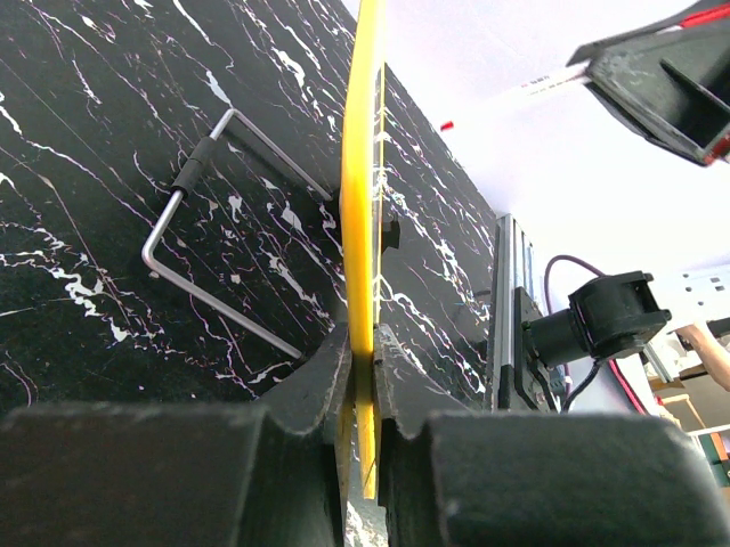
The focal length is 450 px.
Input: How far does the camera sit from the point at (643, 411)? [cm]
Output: I'd say 84.6 cm.
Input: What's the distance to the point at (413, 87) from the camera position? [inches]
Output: The camera is 27.0 in from the point at (413, 87).
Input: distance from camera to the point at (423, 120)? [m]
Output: I'd estimate 0.662 m.
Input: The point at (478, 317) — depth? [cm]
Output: Looks like 50.2 cm.
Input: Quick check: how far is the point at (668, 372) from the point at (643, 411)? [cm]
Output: Estimated: 57.6 cm.
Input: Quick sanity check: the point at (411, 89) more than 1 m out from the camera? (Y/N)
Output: N
